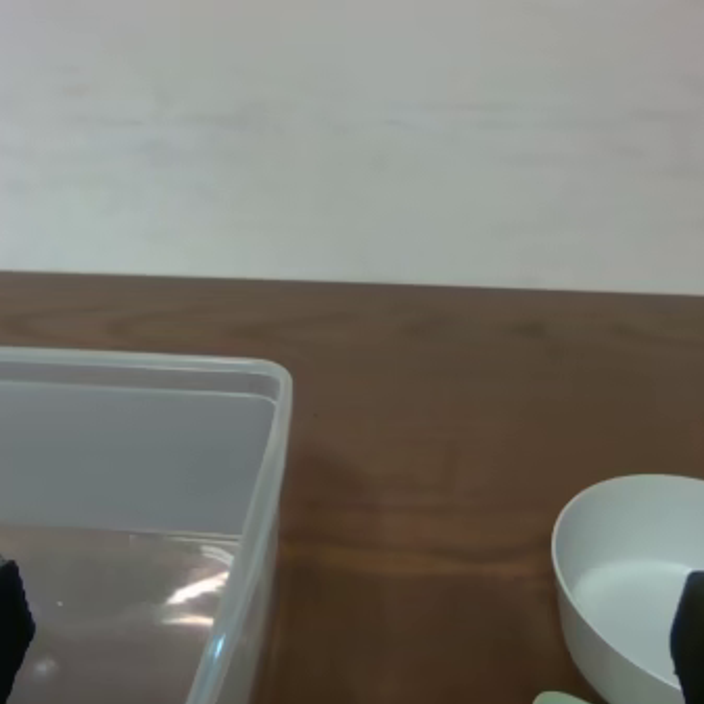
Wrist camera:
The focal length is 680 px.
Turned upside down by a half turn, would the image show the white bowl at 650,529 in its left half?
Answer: Yes
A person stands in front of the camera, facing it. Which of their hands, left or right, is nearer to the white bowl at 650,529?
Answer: Left
